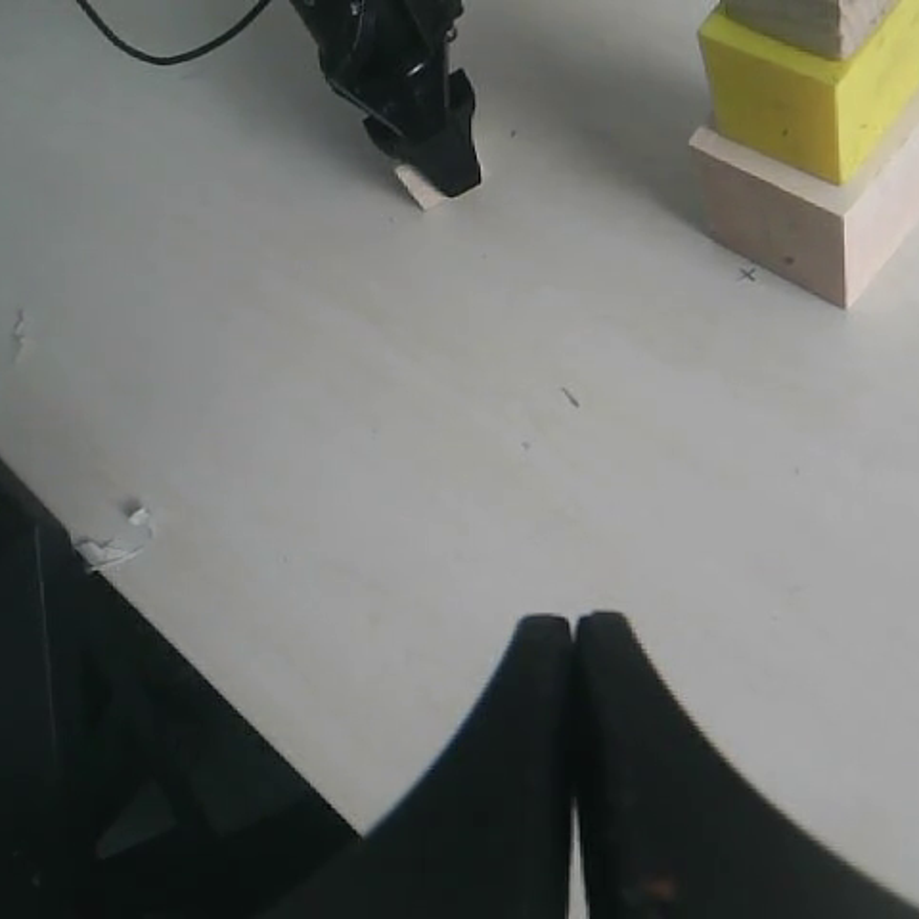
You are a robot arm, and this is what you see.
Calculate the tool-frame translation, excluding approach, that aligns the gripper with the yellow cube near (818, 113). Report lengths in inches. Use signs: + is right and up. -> 3.8, 2.3
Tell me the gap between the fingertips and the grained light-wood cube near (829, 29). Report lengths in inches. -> 10.8
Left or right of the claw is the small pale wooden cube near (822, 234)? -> right
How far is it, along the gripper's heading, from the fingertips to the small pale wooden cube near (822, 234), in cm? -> 30.1
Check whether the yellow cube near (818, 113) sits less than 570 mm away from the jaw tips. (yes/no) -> Yes
